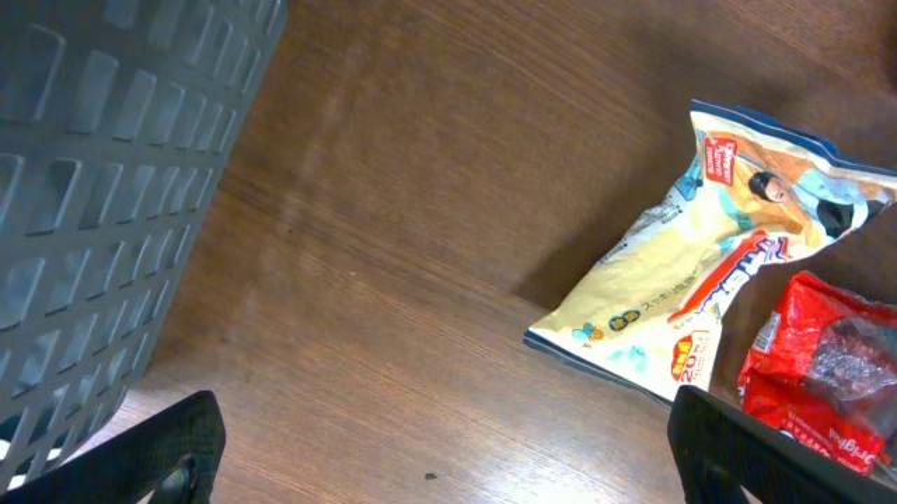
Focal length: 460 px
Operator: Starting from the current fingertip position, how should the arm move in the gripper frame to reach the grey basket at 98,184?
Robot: left 12.8 centimeters / up 2.2 centimeters / forward 8.9 centimeters
